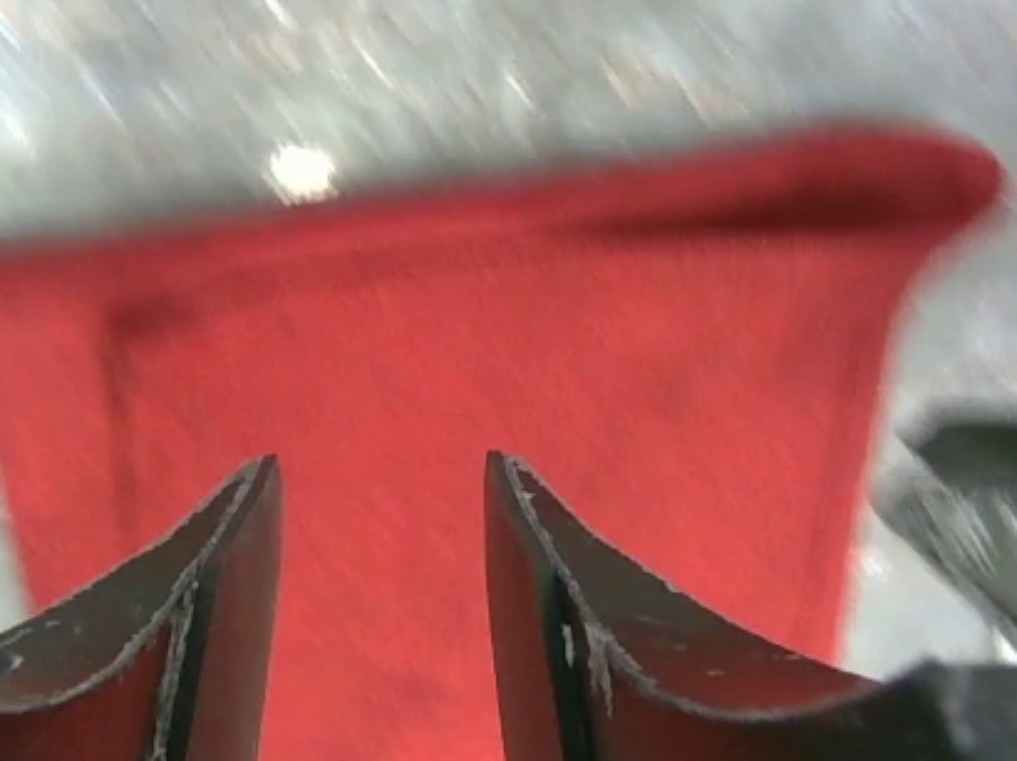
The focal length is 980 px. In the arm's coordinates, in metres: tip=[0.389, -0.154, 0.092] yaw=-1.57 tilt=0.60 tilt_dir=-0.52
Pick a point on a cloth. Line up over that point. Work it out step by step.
Cloth: at (656, 330)
Where the gripper would land: (272, 327)
Error right in the image ≈ 0.103 m
Error up in the image ≈ -0.014 m
Image right, in the arm's axes = (cos(yaw), sin(yaw)) = (cos(-1.57), sin(-1.57)) = (0.001, -1.000)
Image up, in the arm's axes = (-sin(yaw), cos(yaw)) = (1.000, 0.001)
Move = error right × image right + error up × image up = 0.103 × (0.001, -1.000) + (-0.014) × (1.000, 0.001) = (-0.014, -0.103) m
Target = tip + move = (0.389, -0.154) + (-0.014, -0.103) = (0.375, -0.257) m
Length of the move = √((-0.014)² + (-0.103)²) = 0.104 m
Lined up before moving (within 0.02 m)? 0.104 ≥ 0.02, so no
